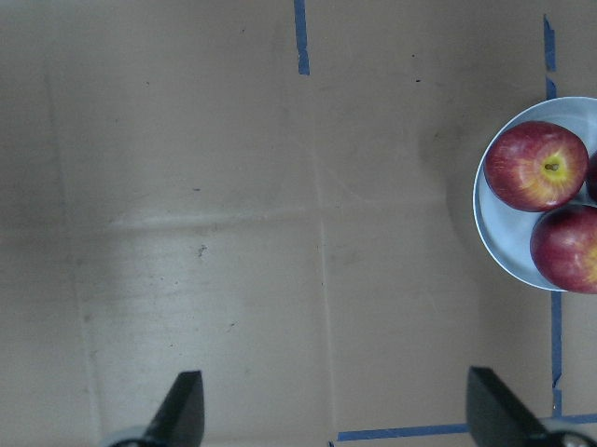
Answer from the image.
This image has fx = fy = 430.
Camera-to-plate at (494, 224) range? No need to be exact. Reply in plain English.
416 millimetres or so.

Along the viewing direction, how far away is point (146, 33)? No need to be exact. Reply in plain English.
Approximately 415 millimetres.

Tell me how far into the scene point (363, 210) sits, measured from the camera. No need to be exact. Reply in plain English.
It's about 427 millimetres away.

Can you estimate how far point (288, 85) is from the plate at (494, 224)? No need to be exact. Reply in plain English.
roughly 239 millimetres

Depth estimate for point (36, 155), please. No need to be exact. Reply in plain English.
Depth: 426 millimetres.

